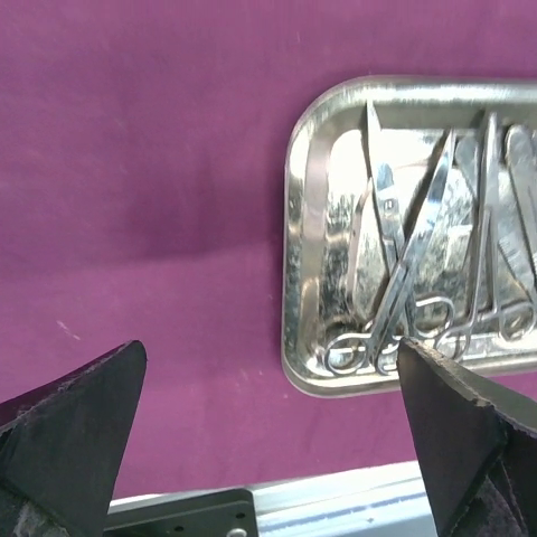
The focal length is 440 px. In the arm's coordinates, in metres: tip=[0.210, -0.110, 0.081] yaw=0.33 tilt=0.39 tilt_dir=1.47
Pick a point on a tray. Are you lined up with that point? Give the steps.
Tray: at (331, 245)
Where the gripper would land: (252, 258)
Error right in the picture ≈ 0.038 m
Error up in the picture ≈ 0.005 m
Picture right, in the arm's axes = (cos(yaw), sin(yaw)) = (cos(0.33), sin(0.33)) = (0.946, 0.324)
Picture up, in the arm's axes = (-sin(yaw), cos(yaw)) = (-0.324, 0.946)
Move = error right × picture right + error up × picture up = 0.038 × (0.946, 0.324) + 0.005 × (-0.324, 0.946) = (0.034, 0.017) m
Goal = tip + move = (0.210, -0.110) + (0.034, 0.017) = (0.244, -0.093) m
Length of the move = √(0.034² + 0.017²) = 0.038 m
Lined up (within 0.02 m)? 0.038 ≥ 0.02, so no
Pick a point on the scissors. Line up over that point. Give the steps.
Scissors: at (483, 260)
Where the gripper would land: (252, 258)
Error right in the picture ≈ 0.122 m
Error up in the picture ≈ -0.010 m
Picture right, in the arm's axes = (cos(yaw), sin(yaw)) = (cos(0.33), sin(0.33)) = (0.946, 0.324)
Picture up, in the arm's axes = (-sin(yaw), cos(yaw)) = (-0.324, 0.946)
Move = error right × picture right + error up × picture up = 0.122 × (0.946, 0.324) + (-0.010) × (-0.324, 0.946) = (0.119, 0.030) m
Goal = tip + move = (0.210, -0.110) + (0.119, 0.030) = (0.329, -0.080) m
Length of the move = √(0.119² + 0.030²) = 0.123 m
Lined up already (within 0.02 m)? 0.123 ≥ 0.02, so no
